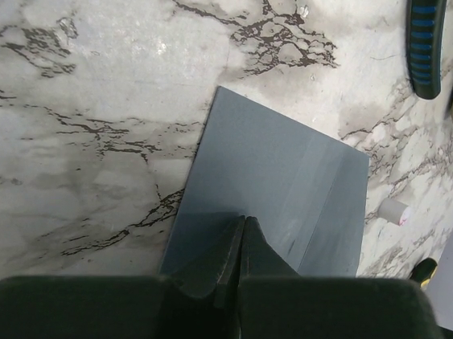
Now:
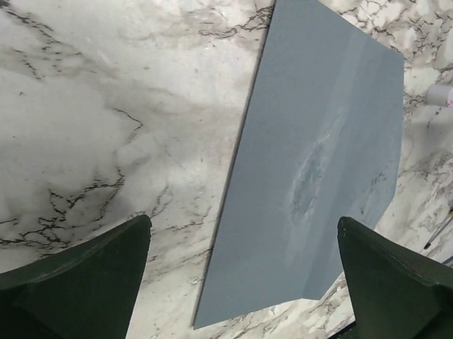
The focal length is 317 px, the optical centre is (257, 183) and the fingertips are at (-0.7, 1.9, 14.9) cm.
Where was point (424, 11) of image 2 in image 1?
[380, 137]
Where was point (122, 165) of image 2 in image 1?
out of view
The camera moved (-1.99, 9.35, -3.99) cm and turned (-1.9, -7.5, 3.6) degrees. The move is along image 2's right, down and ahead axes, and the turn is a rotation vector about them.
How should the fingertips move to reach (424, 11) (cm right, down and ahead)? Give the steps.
Same point in image 1: (380, 137)
Lens distortion: small
Without the rotation = (380, 137) rotated by (1.9, 7.5, -3.6) degrees = (428, 113)
Shift in y = 113 - 11 = 102 px
Pixels from centre = 113 - 183 = -70 px
Depth = (focal length * move down - pixels from centre * move ahead) / shift = (317 * 9.35 - (-70) * (-3.99)) / 102 = (2963.95 - 279.3) / 102 = 2684.65 / 102 = 26.3 cm
Right of the camera: about 14.1 cm
Down from the camera: about -14.5 cm
From the fingertips = (right, down, depth) - fingertips = (14.1, -14.5, 26.3) - (-0.7, 1.9, 14.9) = (14.8, -16.4, 11.4) cm
Is that point where the fingertips would close? no
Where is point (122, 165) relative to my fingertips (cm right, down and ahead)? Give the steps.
Same point in image 1: out of view, so can't triangulate
Depth by eye: about 14.7 cm
Right of the camera = (x - centre x) * depth / focal length = (122 - 257) * 14.7 / 317 = -6.3 cm
Down from the camera = (y - centre y) * depth / focal length = (165 - 183) * 14.7 / 317 = -0.8 cm
From the fingertips = (right, down, depth) - fingertips = (-6.3, -0.8, 14.7) - (-0.7, 1.9, 14.9) = (-5.6, -2.7, -0.2) cm
Is that point where the fingertips would close? no
